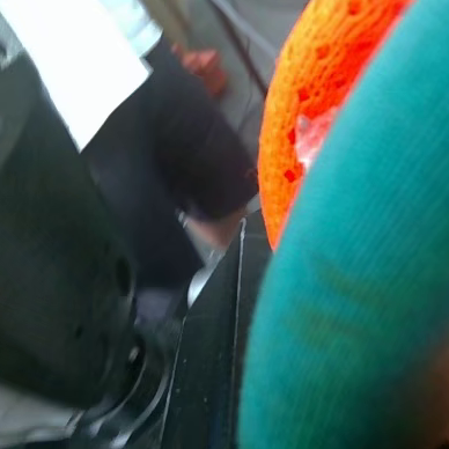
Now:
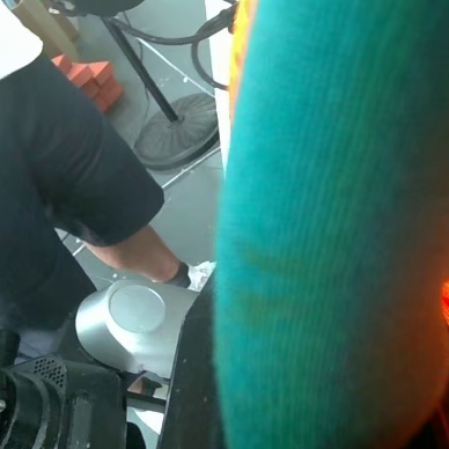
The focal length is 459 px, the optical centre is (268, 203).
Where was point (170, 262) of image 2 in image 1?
hidden
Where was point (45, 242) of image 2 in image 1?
[164, 214]
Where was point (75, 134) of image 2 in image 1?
[191, 119]
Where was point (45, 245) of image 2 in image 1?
[164, 217]
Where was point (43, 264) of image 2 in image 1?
[158, 235]
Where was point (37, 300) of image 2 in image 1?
[152, 267]
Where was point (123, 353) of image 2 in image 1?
hidden
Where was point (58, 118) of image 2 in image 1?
[177, 104]
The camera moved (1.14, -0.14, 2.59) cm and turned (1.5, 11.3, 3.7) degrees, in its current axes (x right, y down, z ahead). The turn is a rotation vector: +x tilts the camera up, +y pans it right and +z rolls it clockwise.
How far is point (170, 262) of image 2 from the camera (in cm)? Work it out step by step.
Same point in image 1: hidden, so can't triangulate
Depth ≈ 96.1 cm
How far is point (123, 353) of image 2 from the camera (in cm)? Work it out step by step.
Same point in image 1: hidden, so can't triangulate
Depth ≈ 39.6 cm
